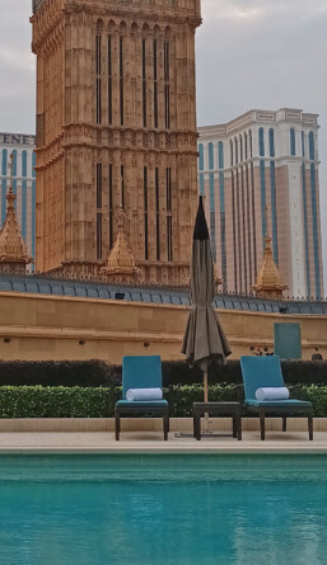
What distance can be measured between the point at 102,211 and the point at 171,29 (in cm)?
1143

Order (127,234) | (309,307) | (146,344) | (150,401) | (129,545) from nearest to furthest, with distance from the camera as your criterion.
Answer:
(129,545)
(150,401)
(146,344)
(309,307)
(127,234)

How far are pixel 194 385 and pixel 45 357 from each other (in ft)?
26.2

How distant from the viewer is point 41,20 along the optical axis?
56.8 m

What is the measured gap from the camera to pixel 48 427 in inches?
575

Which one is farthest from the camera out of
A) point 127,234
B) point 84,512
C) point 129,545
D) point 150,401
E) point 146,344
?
point 127,234

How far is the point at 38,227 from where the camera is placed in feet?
189

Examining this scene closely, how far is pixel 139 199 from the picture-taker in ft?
169

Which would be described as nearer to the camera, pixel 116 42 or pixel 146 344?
pixel 146 344

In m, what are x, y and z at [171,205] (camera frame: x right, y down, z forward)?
(0.42, -4.37, 52.43)

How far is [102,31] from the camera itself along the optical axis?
51702 mm

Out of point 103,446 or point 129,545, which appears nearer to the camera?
point 129,545

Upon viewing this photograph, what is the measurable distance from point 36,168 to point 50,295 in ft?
121

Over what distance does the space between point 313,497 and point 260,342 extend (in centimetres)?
1916

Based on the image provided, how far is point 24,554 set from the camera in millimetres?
6487

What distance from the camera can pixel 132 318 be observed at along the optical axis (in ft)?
82.3

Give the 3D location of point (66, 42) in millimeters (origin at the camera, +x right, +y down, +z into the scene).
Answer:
(-5373, -13386, 50995)

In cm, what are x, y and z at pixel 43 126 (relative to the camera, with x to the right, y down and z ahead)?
(-753, -986, 5803)

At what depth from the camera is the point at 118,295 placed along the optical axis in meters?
25.5

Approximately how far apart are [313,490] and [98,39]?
148 ft

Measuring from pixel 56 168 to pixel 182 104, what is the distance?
8239 mm

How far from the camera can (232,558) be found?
653 cm
